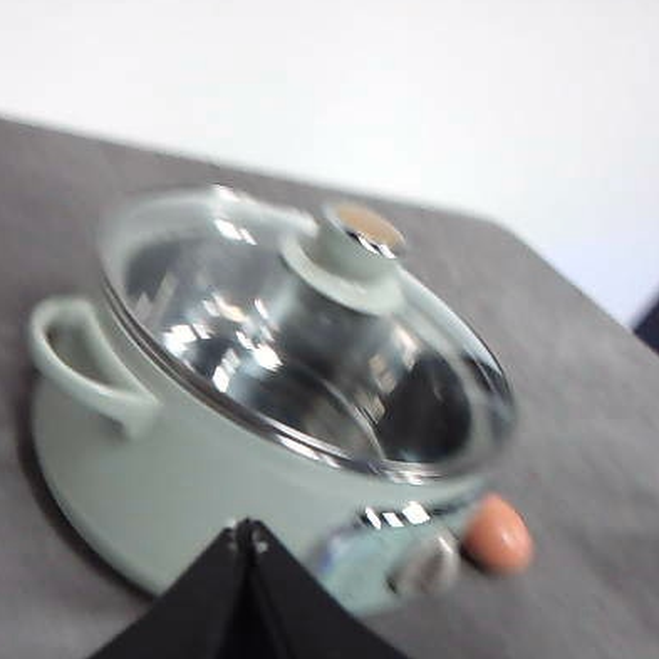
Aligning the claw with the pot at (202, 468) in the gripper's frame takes 2 cm to the left and 7 cm down.
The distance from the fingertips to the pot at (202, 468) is 19 cm.
